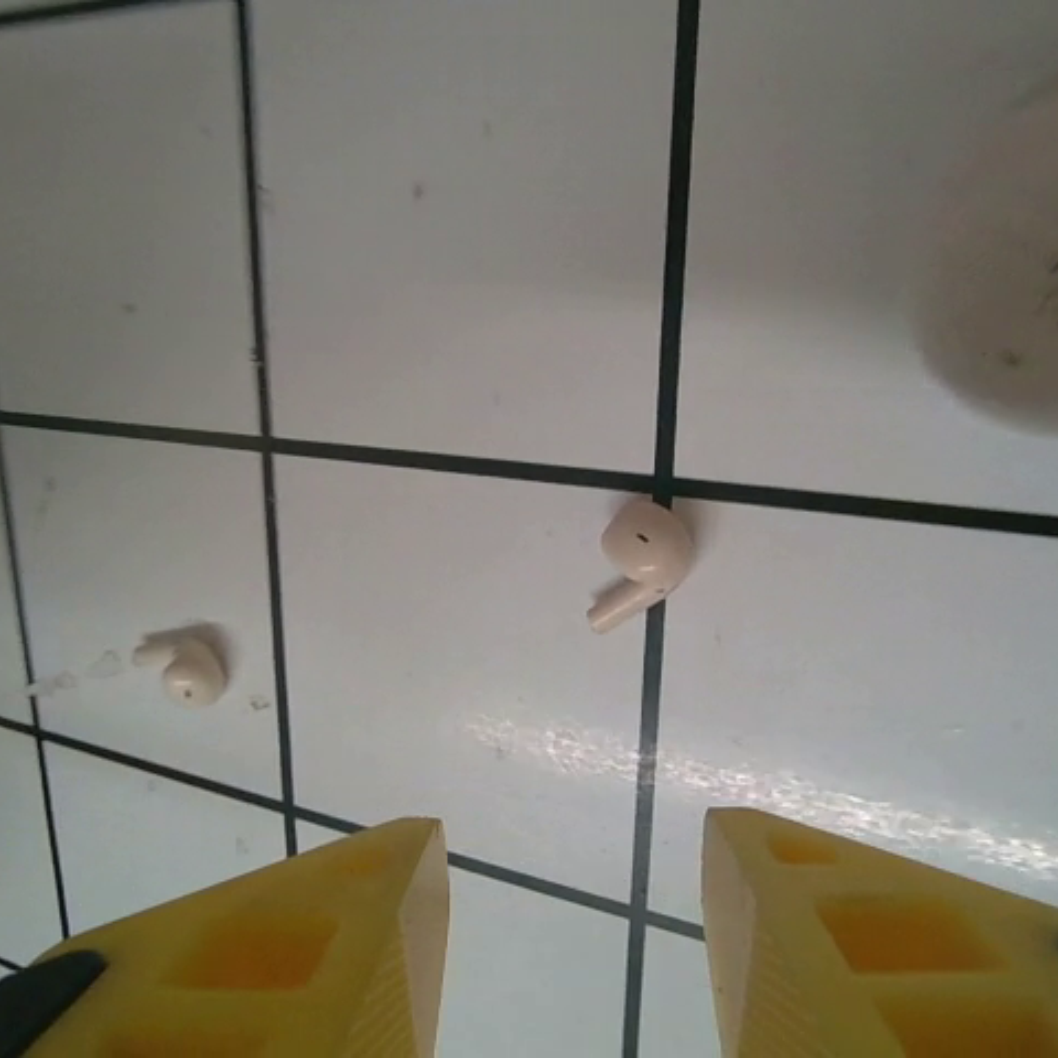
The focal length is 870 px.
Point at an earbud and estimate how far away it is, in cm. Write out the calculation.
Location: (649, 545)
Edges: (602, 540), (660, 598)
Apparent size = sqrt((660 - 602)^2 + (598 - 540)^2) = 82 px
Real size: about 1.6 cm
Depth = focal length * real size / apparent size = 870 * 1.6 / 82 = 17.0 cm
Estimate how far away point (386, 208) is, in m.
0.18
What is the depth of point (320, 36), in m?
0.18
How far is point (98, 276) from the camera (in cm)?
22.1
